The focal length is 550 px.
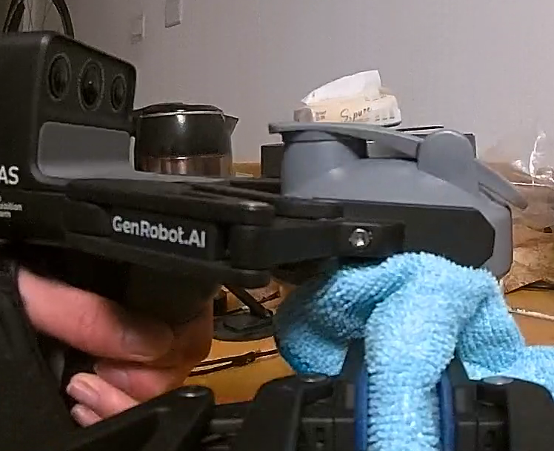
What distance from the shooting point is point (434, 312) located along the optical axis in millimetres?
116

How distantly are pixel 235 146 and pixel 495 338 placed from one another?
1417mm

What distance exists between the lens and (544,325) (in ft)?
1.736

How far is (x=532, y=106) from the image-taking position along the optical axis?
3.060 feet

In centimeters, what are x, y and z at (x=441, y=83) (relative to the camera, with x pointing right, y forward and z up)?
(32.8, 106.4, 29.3)

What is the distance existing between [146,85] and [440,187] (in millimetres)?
1786

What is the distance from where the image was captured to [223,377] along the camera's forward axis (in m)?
0.480

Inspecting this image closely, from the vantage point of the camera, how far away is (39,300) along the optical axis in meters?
0.197

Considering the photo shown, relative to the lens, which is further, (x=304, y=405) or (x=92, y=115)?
(x=92, y=115)

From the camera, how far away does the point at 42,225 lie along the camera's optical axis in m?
0.178

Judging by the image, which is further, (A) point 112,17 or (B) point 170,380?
(A) point 112,17

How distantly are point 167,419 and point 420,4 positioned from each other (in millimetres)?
1146

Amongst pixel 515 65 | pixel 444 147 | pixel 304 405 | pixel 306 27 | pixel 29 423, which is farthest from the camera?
pixel 306 27

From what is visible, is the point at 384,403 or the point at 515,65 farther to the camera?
the point at 515,65

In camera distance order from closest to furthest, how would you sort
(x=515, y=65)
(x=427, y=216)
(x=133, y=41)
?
(x=427, y=216), (x=515, y=65), (x=133, y=41)

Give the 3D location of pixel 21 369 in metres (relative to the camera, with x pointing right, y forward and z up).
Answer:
(-0.100, 0.189, -0.053)

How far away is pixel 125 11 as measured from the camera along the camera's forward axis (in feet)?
6.181

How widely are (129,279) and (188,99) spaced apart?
4.989ft

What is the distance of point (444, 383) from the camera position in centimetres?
10.3

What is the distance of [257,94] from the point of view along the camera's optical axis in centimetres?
144.1

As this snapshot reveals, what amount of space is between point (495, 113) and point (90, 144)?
935 millimetres

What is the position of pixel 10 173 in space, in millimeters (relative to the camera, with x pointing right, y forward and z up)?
(-95, 178, 18)

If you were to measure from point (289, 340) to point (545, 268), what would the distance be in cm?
67.2
